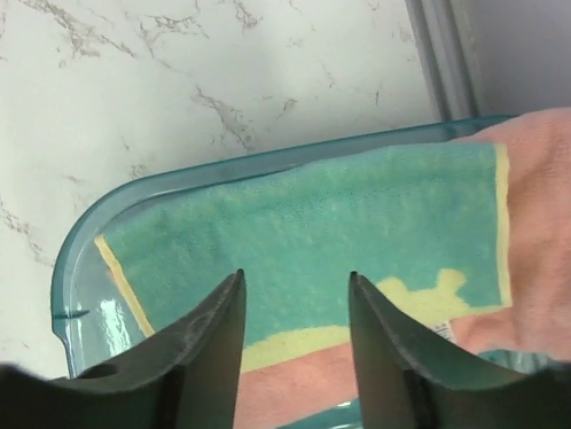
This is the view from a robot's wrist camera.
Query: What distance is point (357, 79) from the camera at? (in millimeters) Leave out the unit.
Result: 363
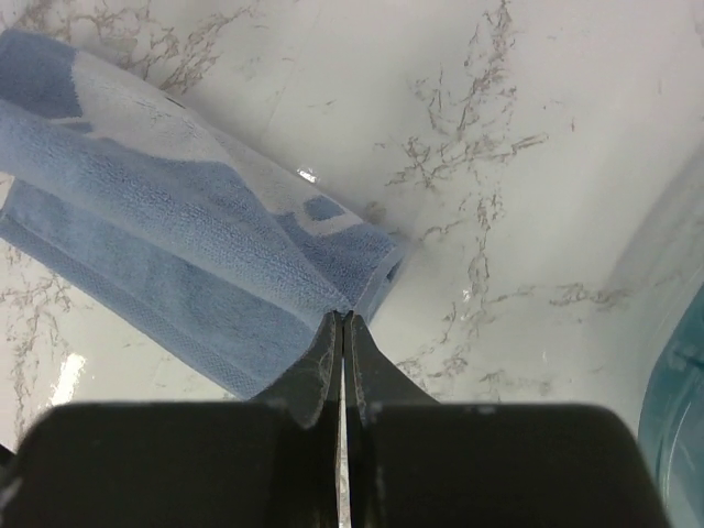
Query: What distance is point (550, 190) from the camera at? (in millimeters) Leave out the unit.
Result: 225
